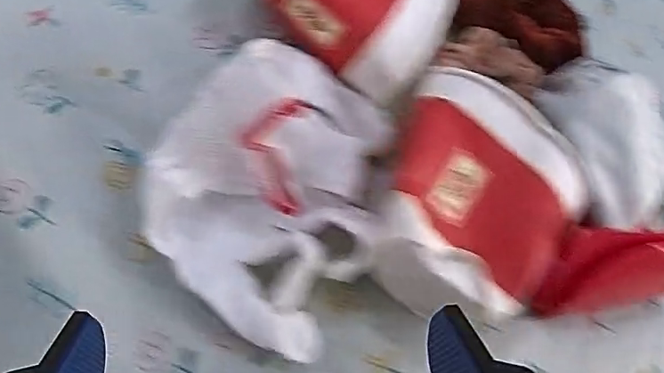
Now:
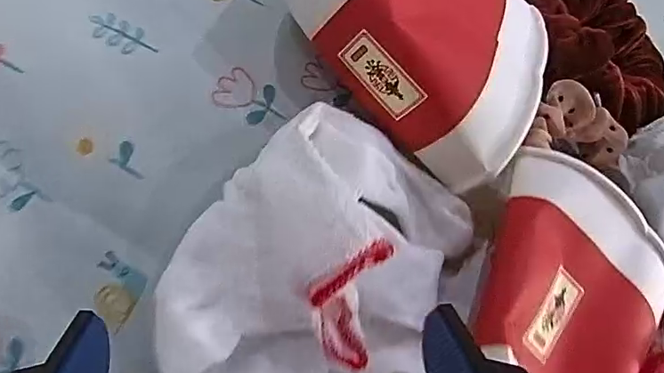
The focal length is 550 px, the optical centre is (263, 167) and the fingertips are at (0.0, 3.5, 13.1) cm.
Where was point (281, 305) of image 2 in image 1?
[234, 166]
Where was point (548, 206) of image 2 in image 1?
[445, 103]
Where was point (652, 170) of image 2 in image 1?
[561, 92]
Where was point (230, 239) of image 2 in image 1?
[199, 126]
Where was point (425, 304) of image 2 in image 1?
[350, 178]
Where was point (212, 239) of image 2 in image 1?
[186, 126]
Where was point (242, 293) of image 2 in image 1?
[207, 161]
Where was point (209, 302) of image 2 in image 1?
[183, 164]
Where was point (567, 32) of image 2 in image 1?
out of view
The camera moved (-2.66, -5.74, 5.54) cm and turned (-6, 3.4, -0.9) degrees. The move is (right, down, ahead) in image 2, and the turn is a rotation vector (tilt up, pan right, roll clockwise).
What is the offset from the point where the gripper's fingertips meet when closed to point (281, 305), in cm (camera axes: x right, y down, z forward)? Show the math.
Same point in image 1: (234, 166)
Lens distortion: small
Without the rotation = (234, 166) rotated by (6, -3.4, 0.9) degrees = (201, 107)
Disparity in y = 107 - 305 = -198 px
Pixels from centre = 107 - 167 = -60 px
Depth = (focal length * move down - pixels from centre * move ahead) / disparity = (550 * (-5.74) - (-60) * 5.54) / (-198) = (-3157 - (-332.4)) / (-198) = -2824.6 / (-198) = 14.3 cm
Right of the camera = (x - centre x) * depth / focal length = (281 - 263) * 14.3 / 550 = 0.5 cm
Down from the camera = (y - centre y) * depth / focal length = (305 - 167) * 14.3 / 550 = 3.6 cm
From the fingertips = (right, down, depth) - fingertips = (0.5, 3.6, 14.3) - (0.0, 3.5, 13.1) = (0.5, 0.1, 1.2) cm
Is that point where the fingertips would close? maybe
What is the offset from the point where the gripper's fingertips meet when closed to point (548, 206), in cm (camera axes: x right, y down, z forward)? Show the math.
Same point in image 1: (445, 103)
Lens distortion: large, but it mostly cancels out here
Without the rotation = (445, 103) rotated by (6, -3.4, 0.9) degrees = (414, 48)
Disparity in y = 48 - 206 = -158 px
Pixels from centre = 48 - 167 = -119 px
Depth = (focal length * move down - pixels from centre * move ahead) / disparity = (550 * (-5.74) - (-119) * 5.54) / (-158) = (-3157 - (-659.26)) / (-158) = -2497.74 / (-158) = 15.8 cm
Right of the camera ≈ 9.1 cm
Down from the camera ≈ 1.2 cm
From the fingertips = (right, down, depth) - fingertips = (9.1, 1.2, 15.8) - (0.0, 3.5, 13.1) = (9.1, -2.3, 2.7) cm
Is that point where the fingertips would close? no
